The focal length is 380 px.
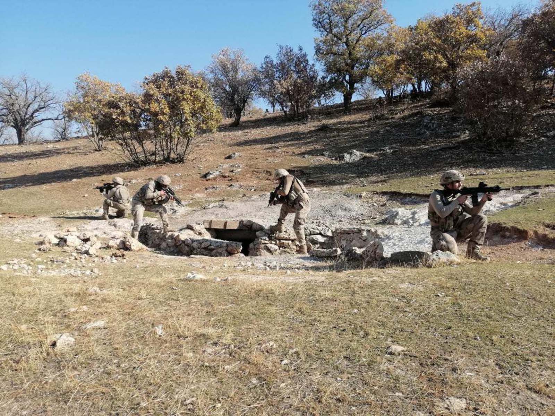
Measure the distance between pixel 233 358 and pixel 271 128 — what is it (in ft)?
96.0

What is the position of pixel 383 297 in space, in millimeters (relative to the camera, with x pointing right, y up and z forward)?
(1226, -1041, 4441)

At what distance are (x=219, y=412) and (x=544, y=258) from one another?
655 cm

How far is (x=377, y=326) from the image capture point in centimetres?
373

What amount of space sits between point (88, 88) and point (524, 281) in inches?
1069

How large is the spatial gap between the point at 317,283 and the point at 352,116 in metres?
27.9

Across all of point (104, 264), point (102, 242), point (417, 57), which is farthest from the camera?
point (417, 57)

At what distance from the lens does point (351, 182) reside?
16.3m

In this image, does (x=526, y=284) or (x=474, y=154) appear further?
(x=474, y=154)

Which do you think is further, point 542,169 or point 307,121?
point 307,121

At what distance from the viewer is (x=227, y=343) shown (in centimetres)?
348

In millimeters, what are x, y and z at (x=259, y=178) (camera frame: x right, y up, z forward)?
(-861, 1446, 18500)

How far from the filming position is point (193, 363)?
3.19 m

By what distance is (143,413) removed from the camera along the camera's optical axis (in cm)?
263

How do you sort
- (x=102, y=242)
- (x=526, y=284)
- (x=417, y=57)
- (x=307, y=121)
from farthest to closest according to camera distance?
(x=307, y=121)
(x=417, y=57)
(x=102, y=242)
(x=526, y=284)

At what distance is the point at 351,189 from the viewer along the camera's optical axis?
15.1m

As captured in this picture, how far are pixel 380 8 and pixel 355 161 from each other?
761 inches

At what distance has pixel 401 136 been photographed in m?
22.7

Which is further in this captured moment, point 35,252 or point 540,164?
point 540,164

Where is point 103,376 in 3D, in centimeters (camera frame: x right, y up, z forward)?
(-138, -133, 304)

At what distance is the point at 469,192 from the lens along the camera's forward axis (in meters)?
6.46

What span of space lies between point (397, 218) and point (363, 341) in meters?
7.57

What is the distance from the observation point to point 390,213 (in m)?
11.2
